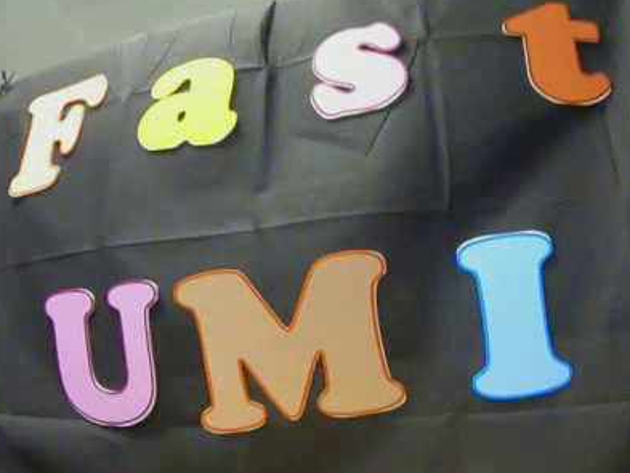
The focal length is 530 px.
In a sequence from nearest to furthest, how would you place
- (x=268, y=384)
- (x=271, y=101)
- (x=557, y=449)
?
(x=557, y=449), (x=268, y=384), (x=271, y=101)

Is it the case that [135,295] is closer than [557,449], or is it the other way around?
[557,449]

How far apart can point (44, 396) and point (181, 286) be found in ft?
1.36

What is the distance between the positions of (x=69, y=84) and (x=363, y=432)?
109.4cm

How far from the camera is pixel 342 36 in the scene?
0.97 m

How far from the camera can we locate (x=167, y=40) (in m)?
1.10

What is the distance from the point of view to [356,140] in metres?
0.89

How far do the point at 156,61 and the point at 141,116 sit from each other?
0.15 m

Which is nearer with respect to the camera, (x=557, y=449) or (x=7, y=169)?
(x=557, y=449)

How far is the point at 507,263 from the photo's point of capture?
2.450ft

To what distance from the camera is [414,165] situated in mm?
840

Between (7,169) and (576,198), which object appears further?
(7,169)

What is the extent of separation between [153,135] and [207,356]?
50.5cm

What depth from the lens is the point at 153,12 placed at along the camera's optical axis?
2.25m

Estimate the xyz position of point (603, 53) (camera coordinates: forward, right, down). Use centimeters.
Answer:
(81.6, 49.3, -40.9)

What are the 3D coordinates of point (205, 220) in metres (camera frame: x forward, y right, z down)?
(0.937, -0.195, -0.039)

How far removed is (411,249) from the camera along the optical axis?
31.56 inches

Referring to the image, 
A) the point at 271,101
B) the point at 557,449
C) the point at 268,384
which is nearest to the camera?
the point at 557,449

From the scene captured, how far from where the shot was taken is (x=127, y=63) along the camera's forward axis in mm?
1106

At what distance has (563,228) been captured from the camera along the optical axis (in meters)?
0.74

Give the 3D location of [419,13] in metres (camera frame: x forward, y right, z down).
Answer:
(0.957, 0.178, -0.511)

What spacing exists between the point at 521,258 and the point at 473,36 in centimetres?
49.4

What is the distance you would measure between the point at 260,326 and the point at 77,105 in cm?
73.6
